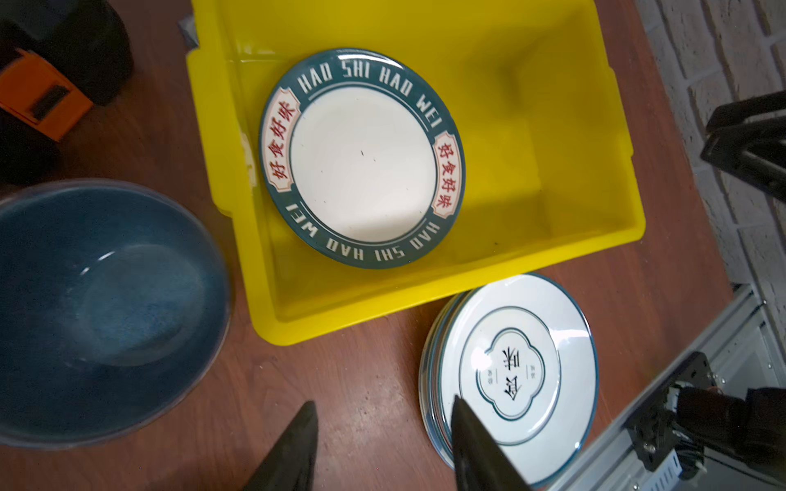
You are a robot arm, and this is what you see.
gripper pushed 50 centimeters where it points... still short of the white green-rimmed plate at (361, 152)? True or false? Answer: False.
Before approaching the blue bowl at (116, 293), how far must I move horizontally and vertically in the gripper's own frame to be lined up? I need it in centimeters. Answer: The alignment correction needed for the blue bowl at (116, 293) in the tool frame is 20 centimeters to the left and 3 centimeters down.
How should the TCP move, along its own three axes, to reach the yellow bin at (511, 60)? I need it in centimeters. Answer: The hand-frame displacement from the fingertips to the yellow bin at (511, 60) is 16 centimeters to the right, 14 centimeters up and 35 centimeters forward.
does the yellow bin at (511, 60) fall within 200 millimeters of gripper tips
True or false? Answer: False.
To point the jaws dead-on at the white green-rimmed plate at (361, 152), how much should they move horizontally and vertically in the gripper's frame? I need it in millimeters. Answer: Go 21 millimeters to the left and 51 millimeters up.
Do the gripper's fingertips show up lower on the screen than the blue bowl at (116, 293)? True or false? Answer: True.
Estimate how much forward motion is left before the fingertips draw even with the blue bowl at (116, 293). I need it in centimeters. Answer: Approx. 11 centimeters.
